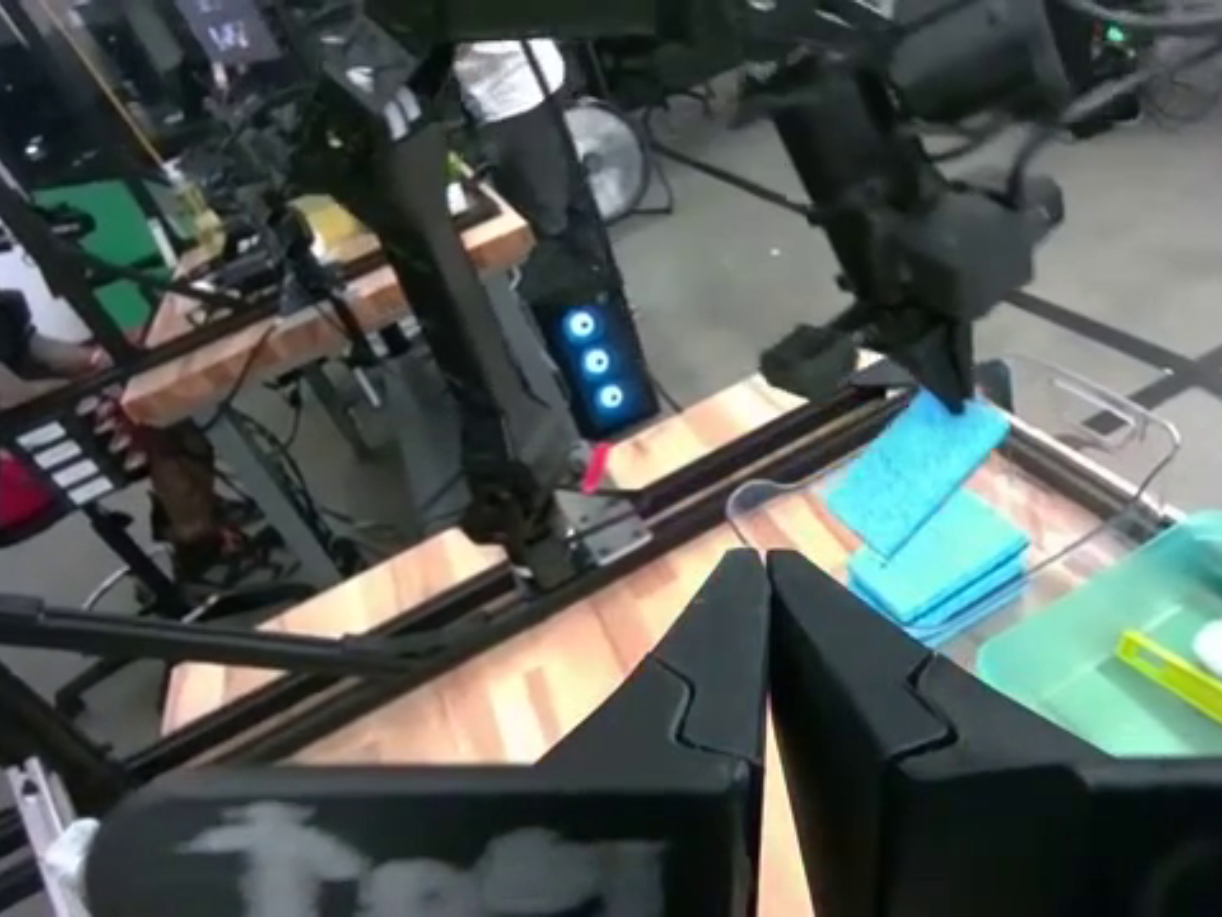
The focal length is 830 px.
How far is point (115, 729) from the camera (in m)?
1.957
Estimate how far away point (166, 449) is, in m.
1.604
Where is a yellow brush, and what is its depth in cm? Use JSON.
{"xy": [1177, 676], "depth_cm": 46.8}
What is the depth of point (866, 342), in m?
0.456
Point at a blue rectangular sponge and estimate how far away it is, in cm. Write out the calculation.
Position in the image: (935, 444)
Endpoints: (853, 529), (976, 400)
Span in pixels = √((976 - 853)² + (529 - 400)²) = 178 px
Physical span ≈ 11.5 cm
Depth = focal length × physical span / span in pixels = 830 × 11.5 / 178 = 53.6 cm
